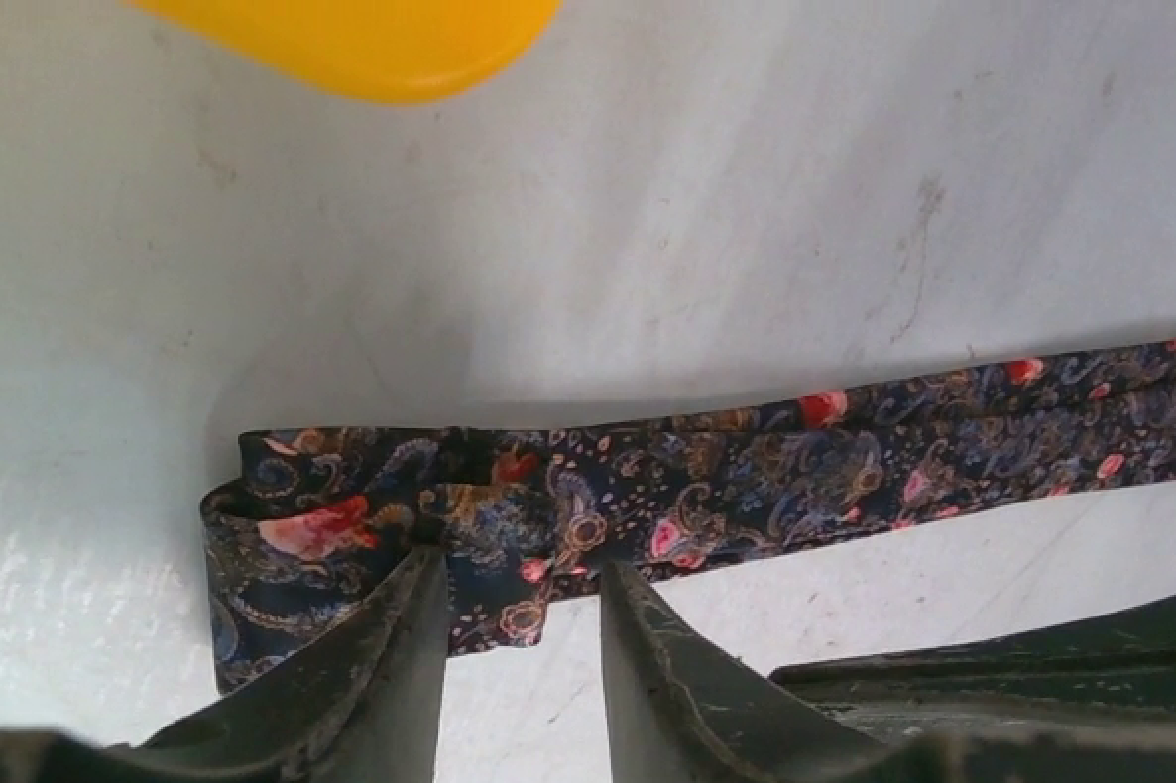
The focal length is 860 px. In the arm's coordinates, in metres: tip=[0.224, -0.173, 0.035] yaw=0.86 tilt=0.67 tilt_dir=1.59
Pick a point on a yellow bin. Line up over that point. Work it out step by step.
Yellow bin: pixel (385, 50)
Going straight down, the gripper lands at: (495, 560)
Gap right in the picture ≈ -0.031 m
Gap up in the picture ≈ 0.082 m
Picture right, in the arm's axes = (cos(yaw), sin(yaw)) = (cos(0.86), sin(0.86)) = (0.652, 0.758)
Picture up, in the arm's axes = (-sin(yaw), cos(yaw)) = (-0.758, 0.652)
Move = gap right · picture right + gap up · picture up = -0.031 · (0.652, 0.758) + 0.082 · (-0.758, 0.652) = (-0.082, 0.030) m
Target = tip + move = (0.224, -0.173) + (-0.082, 0.030) = (0.142, -0.143) m
Length of the move = √((-0.082)² + 0.030²) = 0.087 m
Lined up to begin with (within 0.02 m)? 0.087 ≥ 0.02, so no
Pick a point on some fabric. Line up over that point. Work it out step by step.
Fabric: pixel (679, 494)
Going straight down, the gripper lands at: (495, 560)
Gap right in the picture ≈ 0.054 m
Gap up in the picture ≈ -0.006 m, ignoring height (the point only appears above the landing spot because of the viewpoint)
Picture right, in the arm's axes = (cos(yaw), sin(yaw)) = (cos(0.86), sin(0.86)) = (0.652, 0.758)
Picture up, in the arm's axes = (-sin(yaw), cos(yaw)) = (-0.758, 0.652)
Move = gap right · picture right + gap up · picture up = 0.054 · (0.652, 0.758) + (-0.006) · (-0.758, 0.652) = (0.040, 0.037) m
Target = tip + move = (0.224, -0.173) + (0.040, 0.037) = (0.264, -0.136) m
Length of the move = √(0.040² + 0.037²) = 0.054 m
Lined up to begin with (within 0.02 m)? 0.054 ≥ 0.02, so no
